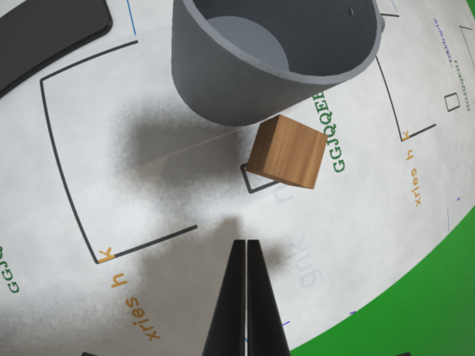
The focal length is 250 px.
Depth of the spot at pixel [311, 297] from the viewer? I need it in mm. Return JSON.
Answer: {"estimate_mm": 199}
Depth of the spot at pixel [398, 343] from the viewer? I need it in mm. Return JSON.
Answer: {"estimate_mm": 1292}
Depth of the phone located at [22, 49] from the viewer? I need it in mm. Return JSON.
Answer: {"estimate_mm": 124}
